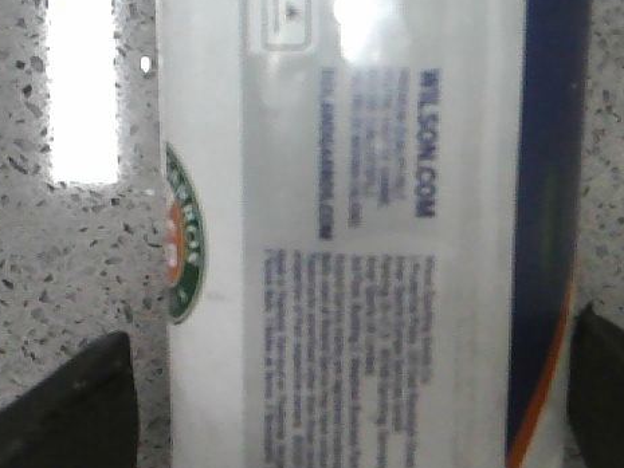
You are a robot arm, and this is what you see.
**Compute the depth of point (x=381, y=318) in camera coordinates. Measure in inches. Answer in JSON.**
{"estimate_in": 3.4}

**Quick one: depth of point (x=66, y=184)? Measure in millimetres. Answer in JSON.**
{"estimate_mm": 148}

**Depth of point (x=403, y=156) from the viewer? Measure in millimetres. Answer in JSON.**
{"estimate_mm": 83}

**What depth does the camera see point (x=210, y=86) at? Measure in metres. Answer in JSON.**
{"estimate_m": 0.084}

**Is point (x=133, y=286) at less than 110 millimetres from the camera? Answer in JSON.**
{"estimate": false}

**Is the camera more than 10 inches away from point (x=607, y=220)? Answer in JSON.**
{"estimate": false}

